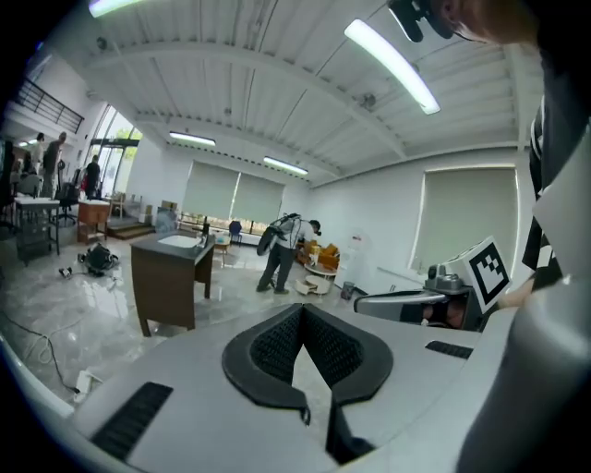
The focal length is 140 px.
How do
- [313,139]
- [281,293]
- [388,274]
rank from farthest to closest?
1. [313,139]
2. [281,293]
3. [388,274]

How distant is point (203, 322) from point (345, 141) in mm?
3516

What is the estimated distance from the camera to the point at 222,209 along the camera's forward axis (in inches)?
169.23

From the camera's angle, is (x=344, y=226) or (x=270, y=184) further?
(x=270, y=184)

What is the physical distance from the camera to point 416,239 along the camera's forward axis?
1.902m

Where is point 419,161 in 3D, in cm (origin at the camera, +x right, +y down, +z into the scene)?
(214.2, -135.3, 187.0)

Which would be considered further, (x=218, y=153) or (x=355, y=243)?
(x=218, y=153)

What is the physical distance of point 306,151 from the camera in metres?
3.084

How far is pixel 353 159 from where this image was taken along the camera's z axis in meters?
2.952

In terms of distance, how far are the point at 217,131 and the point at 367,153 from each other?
3.281 meters

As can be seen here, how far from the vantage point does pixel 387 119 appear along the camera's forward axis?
4.779ft

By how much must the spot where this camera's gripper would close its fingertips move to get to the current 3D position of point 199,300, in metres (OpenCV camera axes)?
(-1.178, 0.698, 1.236)

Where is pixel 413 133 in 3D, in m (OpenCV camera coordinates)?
(1.723, -1.574, 1.486)

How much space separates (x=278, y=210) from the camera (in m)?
5.006

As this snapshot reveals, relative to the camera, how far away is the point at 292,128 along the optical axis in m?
2.332

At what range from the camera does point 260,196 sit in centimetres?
470.6

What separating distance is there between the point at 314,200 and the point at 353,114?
3591 millimetres

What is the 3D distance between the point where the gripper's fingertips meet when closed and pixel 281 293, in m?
2.197

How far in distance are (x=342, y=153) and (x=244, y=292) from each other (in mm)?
3377

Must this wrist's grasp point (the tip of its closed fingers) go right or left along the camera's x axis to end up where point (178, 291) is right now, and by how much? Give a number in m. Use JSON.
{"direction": "left", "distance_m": 0.806}

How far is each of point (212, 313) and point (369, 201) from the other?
3364mm

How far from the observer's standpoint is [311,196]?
205.96 inches

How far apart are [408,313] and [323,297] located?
7.766 feet

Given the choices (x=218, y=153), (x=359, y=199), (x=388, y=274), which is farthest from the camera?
(x=218, y=153)

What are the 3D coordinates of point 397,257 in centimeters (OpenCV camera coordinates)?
(171.5, 36.7, 216.6)

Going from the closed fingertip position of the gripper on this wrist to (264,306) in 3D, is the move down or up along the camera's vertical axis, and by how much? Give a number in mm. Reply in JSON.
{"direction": "down", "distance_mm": 847}
